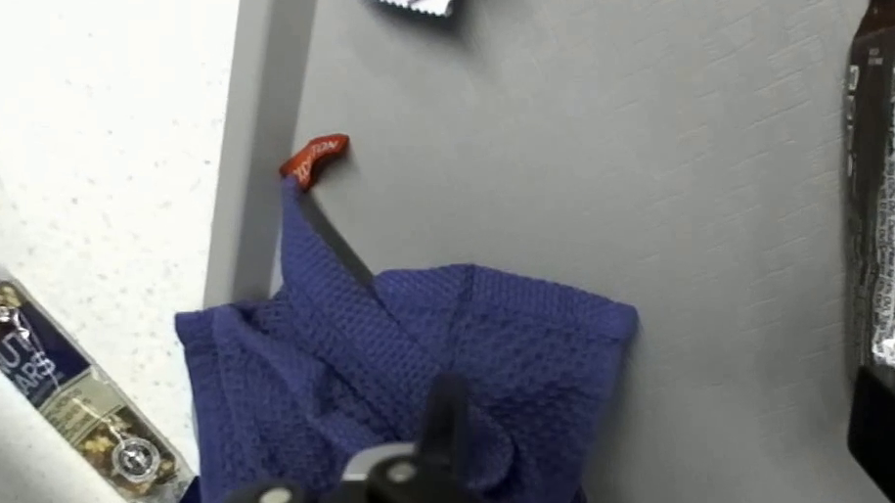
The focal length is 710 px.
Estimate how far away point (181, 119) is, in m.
0.28
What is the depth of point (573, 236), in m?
0.26
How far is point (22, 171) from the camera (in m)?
0.31
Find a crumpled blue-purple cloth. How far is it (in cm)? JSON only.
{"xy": [519, 335], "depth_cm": 25.6}
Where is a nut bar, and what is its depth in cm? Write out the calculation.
Location: (73, 393)
Edges: (38, 411), (91, 358)
Span in pixels = √((91 − 38)² + (411 − 358)²) = 75 px
True span ≈ 3.3 cm
Distance from the camera = focal length × true span ÷ span in pixels = 710 × 3.3 ÷ 75 = 31.2 cm
